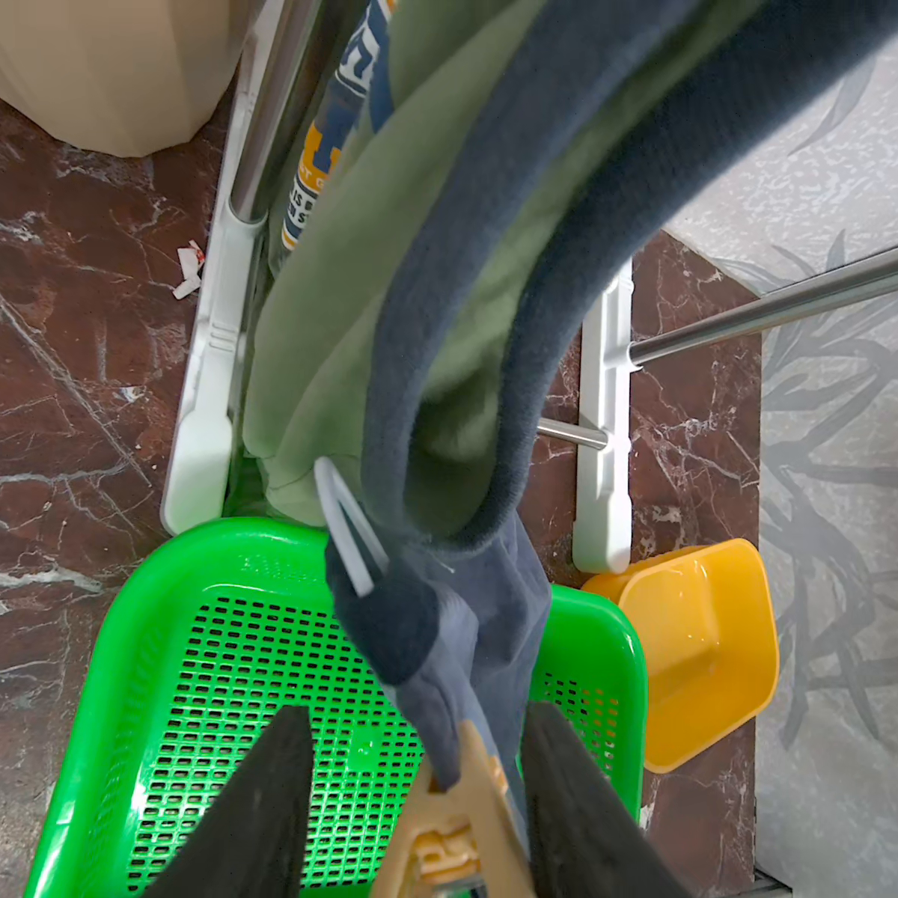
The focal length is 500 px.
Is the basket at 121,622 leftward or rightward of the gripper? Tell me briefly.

Hmm, left.

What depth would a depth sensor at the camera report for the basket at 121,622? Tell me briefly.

9.1 inches or so.

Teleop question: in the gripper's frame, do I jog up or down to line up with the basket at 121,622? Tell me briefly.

It's down.

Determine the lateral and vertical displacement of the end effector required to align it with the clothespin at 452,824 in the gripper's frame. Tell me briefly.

It needs 0.2 inches to the right and 0.3 inches down.

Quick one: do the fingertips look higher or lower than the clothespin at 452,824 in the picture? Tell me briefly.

The fingertips are higher in the picture.

